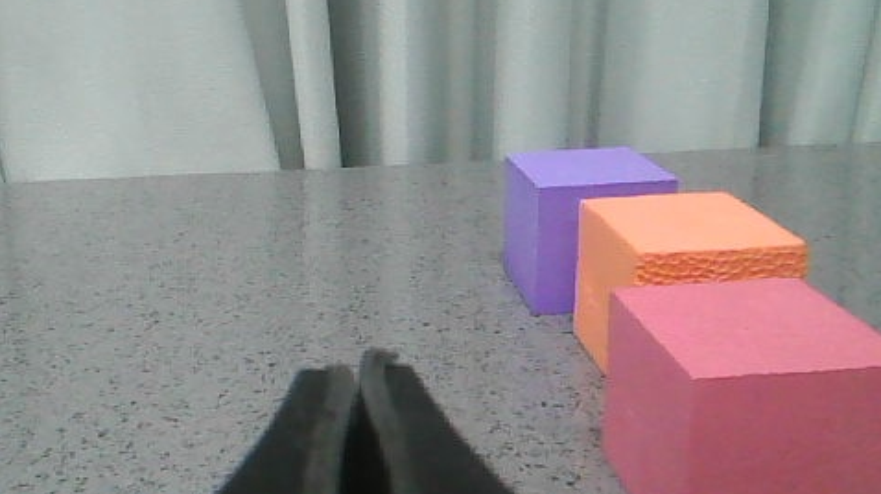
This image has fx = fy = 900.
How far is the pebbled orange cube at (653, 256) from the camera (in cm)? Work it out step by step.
True span ≈ 7.4 cm
Edge pixels: (575, 293), (755, 210)
Span in pixels = sqrt((755 - 575)^2 + (293 - 210)^2) = 198 px
Distance from the camera = focal length * true span / span in pixels = 900 * 7.4 / 198 = 33.6 cm
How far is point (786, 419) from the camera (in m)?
0.23
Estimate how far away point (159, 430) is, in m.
0.32
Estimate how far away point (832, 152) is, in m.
0.64
